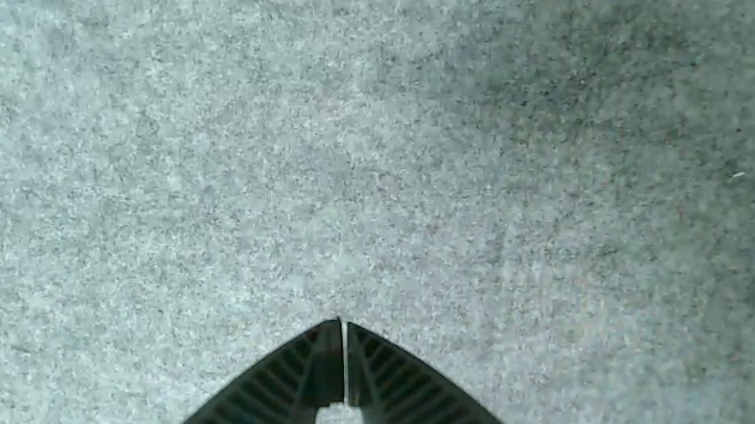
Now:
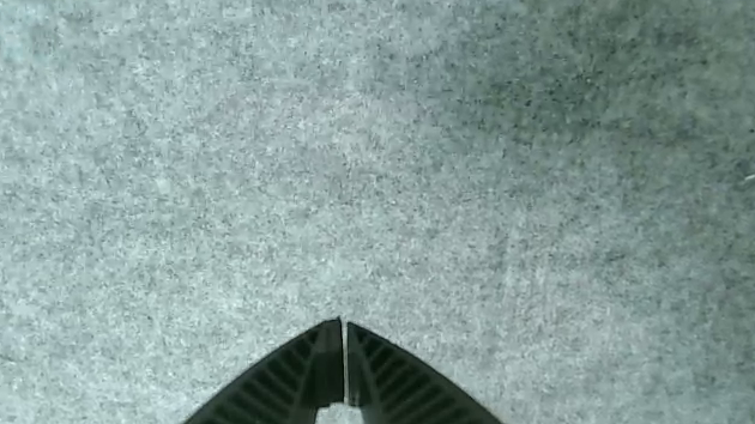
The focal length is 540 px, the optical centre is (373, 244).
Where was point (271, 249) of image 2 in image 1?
[278, 244]
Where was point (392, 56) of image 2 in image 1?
[394, 59]
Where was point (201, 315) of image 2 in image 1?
[210, 308]
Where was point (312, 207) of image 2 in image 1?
[317, 204]
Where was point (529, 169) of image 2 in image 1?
[525, 167]
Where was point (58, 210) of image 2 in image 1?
[73, 206]
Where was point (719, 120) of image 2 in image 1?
[708, 120]
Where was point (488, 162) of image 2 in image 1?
[486, 160]
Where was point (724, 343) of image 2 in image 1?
[714, 335]
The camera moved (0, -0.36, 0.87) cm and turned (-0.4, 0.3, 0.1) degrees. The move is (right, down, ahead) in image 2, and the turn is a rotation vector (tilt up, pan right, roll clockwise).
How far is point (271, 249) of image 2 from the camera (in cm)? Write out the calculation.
Same point in image 1: (278, 244)
Lens distortion: small
Corrected for the turn = (278, 244) rotated by (0.4, -0.3, -0.1) degrees = (275, 240)
Shift in y = 240 − 249 = -9 px, too small to triangulate
Depth ≈ 22.1 cm
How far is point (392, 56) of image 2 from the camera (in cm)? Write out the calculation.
Same point in image 1: (394, 59)
Lens distortion: small
Corrected for the turn = (394, 59) rotated by (0.4, -0.3, -0.1) degrees = (391, 55)
Shift in x = 391 − 392 = -1 px, too small to triangulate
Depth ≈ 19.9 cm
